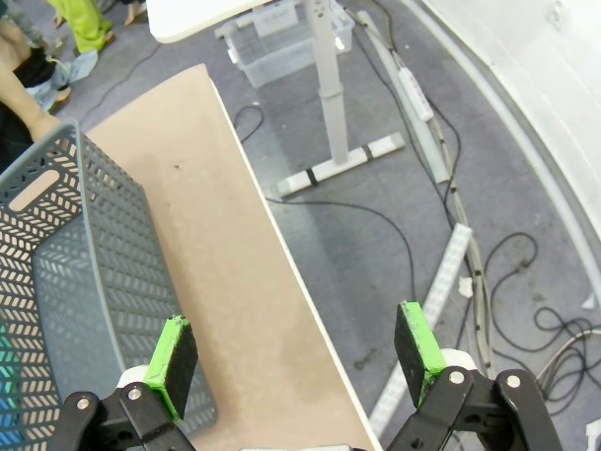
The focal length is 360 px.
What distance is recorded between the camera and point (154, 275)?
304 millimetres

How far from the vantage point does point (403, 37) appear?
4.869 ft

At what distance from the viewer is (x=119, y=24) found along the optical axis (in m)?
1.932

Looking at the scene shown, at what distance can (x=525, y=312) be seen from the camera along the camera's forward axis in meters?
1.051

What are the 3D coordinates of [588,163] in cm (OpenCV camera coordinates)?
(97.7, -22.3, 93.1)

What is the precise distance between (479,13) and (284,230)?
118.1 cm

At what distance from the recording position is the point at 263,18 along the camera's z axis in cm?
153.7

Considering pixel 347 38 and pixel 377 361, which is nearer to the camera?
pixel 377 361

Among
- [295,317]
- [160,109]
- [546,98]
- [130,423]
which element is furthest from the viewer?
[546,98]

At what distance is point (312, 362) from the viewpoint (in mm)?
293

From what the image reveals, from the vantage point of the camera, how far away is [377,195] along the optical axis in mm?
1277

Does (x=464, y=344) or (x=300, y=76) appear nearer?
(x=464, y=344)

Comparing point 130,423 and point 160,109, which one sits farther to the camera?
point 160,109

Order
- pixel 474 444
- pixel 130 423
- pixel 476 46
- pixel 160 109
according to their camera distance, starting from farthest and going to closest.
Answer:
pixel 476 46
pixel 474 444
pixel 160 109
pixel 130 423

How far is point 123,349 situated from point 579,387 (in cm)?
141.5

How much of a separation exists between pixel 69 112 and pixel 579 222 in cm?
256.0

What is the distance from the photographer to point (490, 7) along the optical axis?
1058mm

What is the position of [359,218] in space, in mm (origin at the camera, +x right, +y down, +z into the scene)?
(209, -25, 1263)

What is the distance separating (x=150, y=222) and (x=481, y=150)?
127.4 cm

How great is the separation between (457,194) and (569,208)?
46.7 centimetres

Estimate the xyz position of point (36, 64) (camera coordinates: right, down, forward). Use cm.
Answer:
(-151.4, -94.2, 151.6)

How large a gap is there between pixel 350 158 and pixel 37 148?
112.7 cm

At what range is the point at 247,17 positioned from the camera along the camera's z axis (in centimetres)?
154.0
